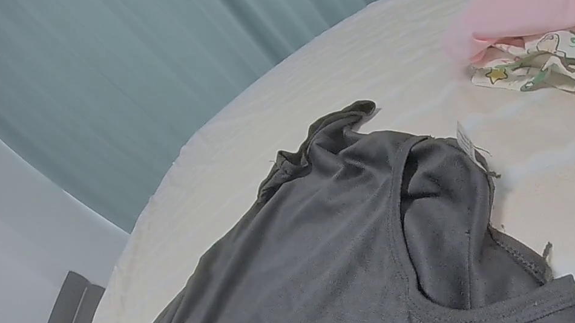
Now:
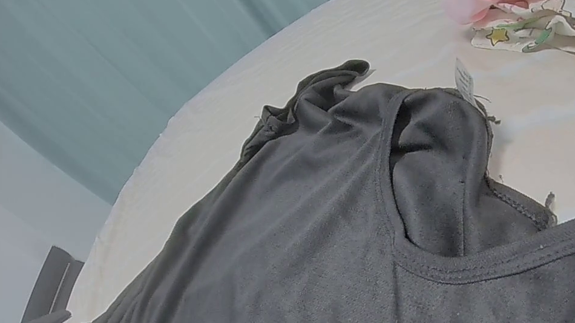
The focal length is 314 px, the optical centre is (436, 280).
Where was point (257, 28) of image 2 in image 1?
[263, 54]
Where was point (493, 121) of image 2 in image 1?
[494, 175]
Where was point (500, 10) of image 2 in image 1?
[498, 50]
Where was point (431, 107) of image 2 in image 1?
[436, 159]
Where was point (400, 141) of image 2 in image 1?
[410, 188]
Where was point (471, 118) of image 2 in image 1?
[473, 173]
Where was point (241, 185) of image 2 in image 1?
[260, 226]
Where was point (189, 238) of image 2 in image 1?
[212, 276]
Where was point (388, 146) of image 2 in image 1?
[399, 195]
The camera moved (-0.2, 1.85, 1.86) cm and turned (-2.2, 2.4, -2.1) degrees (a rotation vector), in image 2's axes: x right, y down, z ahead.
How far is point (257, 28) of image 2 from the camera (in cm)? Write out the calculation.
In image 1: (263, 54)
Lens distortion: too large to triangulate
Depth by eye ≈ 101.2 cm
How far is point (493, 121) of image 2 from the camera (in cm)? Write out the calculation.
In image 1: (494, 175)
Lens distortion: too large to triangulate
Depth by eye ≈ 18.5 cm
